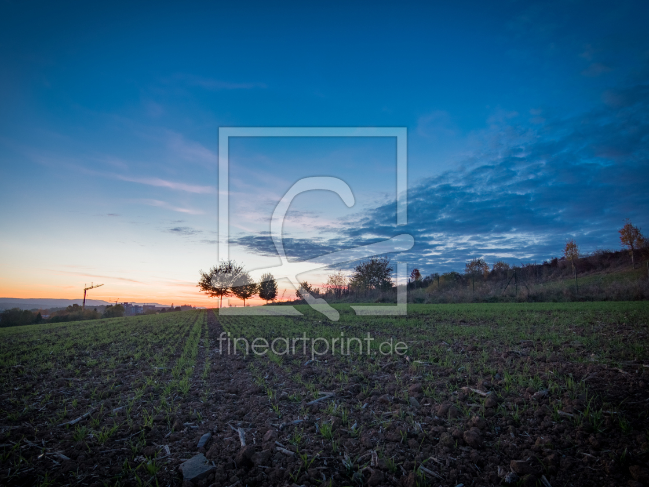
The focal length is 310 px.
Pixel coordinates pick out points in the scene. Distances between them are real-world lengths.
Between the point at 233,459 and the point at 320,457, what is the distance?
738 mm

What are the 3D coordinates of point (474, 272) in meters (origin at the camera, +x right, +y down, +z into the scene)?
(15.88, 3.16, 33.53)

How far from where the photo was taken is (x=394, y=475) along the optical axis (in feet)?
7.74

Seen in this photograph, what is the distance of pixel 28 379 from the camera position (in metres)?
4.59

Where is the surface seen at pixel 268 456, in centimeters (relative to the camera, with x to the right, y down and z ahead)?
(-48, 180, 257)

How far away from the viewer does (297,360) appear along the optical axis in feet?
17.6

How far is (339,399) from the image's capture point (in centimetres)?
365

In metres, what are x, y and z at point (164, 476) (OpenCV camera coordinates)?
(-1.25, 1.83, 2.34)

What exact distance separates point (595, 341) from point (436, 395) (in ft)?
12.2

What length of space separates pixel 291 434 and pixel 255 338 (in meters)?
4.91

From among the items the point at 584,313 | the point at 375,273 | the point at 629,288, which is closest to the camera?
the point at 584,313

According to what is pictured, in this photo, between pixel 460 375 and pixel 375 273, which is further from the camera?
pixel 375 273

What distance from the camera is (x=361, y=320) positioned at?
1040 cm

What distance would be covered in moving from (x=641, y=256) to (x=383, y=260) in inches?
1101

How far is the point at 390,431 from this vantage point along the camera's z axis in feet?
9.54

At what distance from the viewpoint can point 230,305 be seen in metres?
34.6

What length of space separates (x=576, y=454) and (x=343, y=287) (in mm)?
34620

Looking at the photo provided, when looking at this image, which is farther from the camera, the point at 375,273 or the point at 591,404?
the point at 375,273

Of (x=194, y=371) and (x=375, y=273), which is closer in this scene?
(x=194, y=371)

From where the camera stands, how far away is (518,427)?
281cm

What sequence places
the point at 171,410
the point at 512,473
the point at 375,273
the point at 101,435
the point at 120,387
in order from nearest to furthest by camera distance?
the point at 512,473
the point at 101,435
the point at 171,410
the point at 120,387
the point at 375,273

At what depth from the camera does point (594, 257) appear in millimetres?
38425

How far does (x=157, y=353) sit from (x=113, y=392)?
7.60ft
